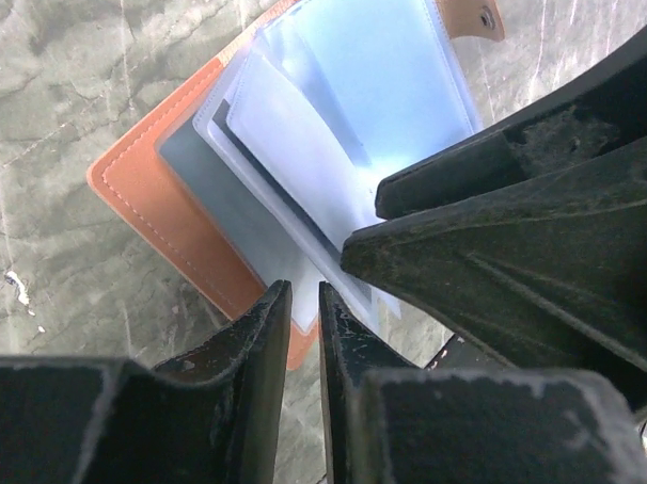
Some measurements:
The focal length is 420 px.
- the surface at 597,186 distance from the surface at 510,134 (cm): 4.7
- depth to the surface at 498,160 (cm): 12.6
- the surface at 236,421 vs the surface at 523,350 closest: surface at 236,421
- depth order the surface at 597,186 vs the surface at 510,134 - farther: surface at 510,134
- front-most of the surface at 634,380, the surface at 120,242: surface at 634,380
